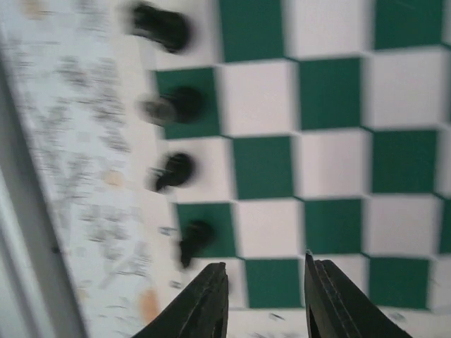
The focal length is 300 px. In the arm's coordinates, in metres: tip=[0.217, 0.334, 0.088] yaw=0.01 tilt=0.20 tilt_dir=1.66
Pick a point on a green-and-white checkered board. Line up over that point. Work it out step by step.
Green-and-white checkered board: at (374, 142)
Going straight down, the gripper lands at: (277, 198)
Gap right in the picture ≈ 0.051 m
Gap up in the picture ≈ 0.031 m
Picture right, in the arm's axes = (cos(yaw), sin(yaw)) = (cos(0.01), sin(0.01)) = (1.000, 0.010)
Picture up, in the arm's axes = (-sin(yaw), cos(yaw)) = (-0.010, 1.000)
Move = gap right × picture right + gap up × picture up = 0.051 × (1.000, 0.010) + 0.031 × (-0.010, 1.000) = (0.051, 0.032) m
Goal = tip + move = (0.217, 0.334) + (0.051, 0.032) = (0.268, 0.366) m
Length of the move = √(0.051² + 0.032²) = 0.060 m
Lined up to begin with (within 0.02 m)? 0.060 ≥ 0.02, so no
